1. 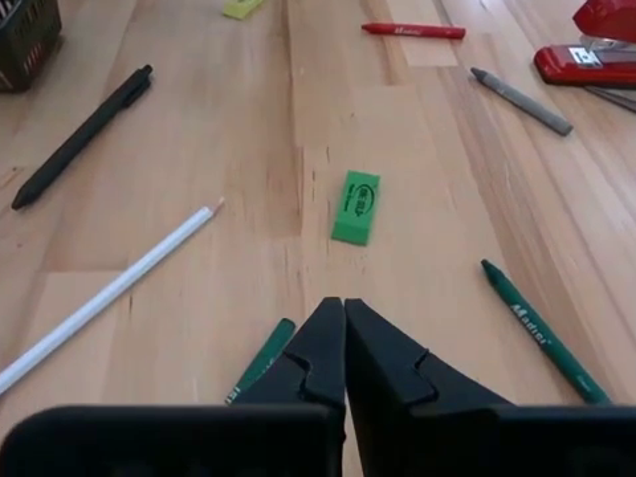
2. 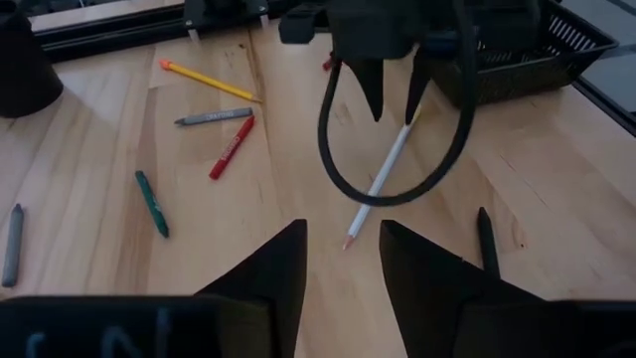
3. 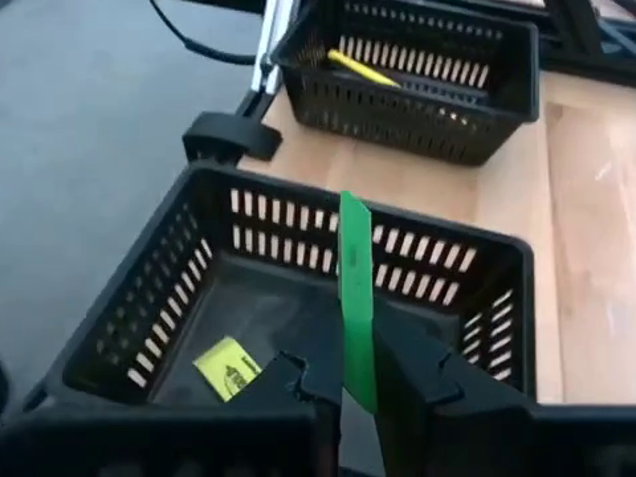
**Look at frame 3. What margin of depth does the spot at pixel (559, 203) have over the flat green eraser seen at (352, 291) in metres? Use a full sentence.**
The spot at pixel (559, 203) sits deeper in the scene than the flat green eraser seen at (352, 291), by 0.171 m.

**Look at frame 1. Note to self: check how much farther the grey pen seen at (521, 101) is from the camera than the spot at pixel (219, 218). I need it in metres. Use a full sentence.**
The front-to-back separation from the spot at pixel (219, 218) back to the grey pen seen at (521, 101) is 0.070 m.

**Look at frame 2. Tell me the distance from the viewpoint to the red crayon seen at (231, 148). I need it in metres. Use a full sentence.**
Relative to the camera, the red crayon seen at (231, 148) sits at a depth of 0.325 m.

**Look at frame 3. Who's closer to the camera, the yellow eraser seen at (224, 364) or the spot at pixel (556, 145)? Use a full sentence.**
Of the two, the yellow eraser seen at (224, 364) and the spot at pixel (556, 145), the one nearest the camera is the yellow eraser seen at (224, 364).

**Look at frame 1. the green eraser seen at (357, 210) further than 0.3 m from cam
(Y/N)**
N

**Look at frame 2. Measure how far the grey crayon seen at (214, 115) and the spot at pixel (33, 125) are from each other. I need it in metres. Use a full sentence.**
Between the grey crayon seen at (214, 115) and the spot at pixel (33, 125), the distance is 0.230 m.

